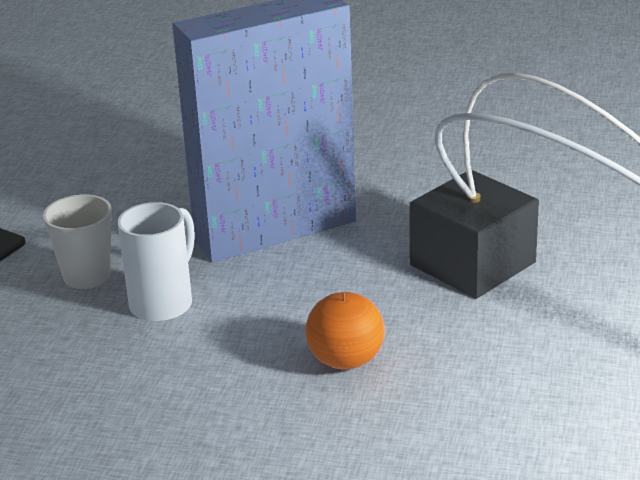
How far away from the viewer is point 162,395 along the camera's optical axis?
145.1 centimetres

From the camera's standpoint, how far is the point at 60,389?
57.72 inches

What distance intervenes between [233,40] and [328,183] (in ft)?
0.760

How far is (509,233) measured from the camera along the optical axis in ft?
5.146

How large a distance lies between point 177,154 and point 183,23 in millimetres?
360

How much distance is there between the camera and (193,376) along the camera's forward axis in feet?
4.842

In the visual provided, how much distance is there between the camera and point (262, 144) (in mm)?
1611

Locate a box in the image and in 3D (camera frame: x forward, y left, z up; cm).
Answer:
(267,123), at (160.0, 5.9, 13.1)

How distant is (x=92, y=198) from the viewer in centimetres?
162.8

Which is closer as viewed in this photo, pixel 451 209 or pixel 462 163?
pixel 451 209

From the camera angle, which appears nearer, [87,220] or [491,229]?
[491,229]

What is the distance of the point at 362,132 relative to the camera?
1917 millimetres

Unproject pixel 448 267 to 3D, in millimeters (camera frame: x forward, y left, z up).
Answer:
(1585, -143, -31)

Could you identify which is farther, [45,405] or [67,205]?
[67,205]

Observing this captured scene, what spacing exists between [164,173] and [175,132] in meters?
0.113

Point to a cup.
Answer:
[81, 239]

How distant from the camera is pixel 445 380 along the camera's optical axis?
4.769 feet

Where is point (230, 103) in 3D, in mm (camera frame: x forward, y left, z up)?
(1567, 98, 150)

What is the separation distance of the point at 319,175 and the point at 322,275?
12.2 cm
